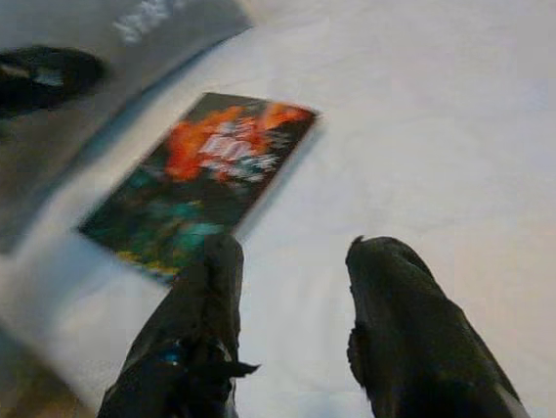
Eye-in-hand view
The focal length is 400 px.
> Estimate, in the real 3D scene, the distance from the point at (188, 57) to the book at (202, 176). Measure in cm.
~21.6 centimeters
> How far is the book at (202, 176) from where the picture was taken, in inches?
~13.7 inches
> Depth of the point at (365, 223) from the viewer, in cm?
~30.5 centimeters
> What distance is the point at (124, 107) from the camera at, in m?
~0.443 meters
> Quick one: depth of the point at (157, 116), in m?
~0.438 meters
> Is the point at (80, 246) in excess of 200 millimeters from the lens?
yes
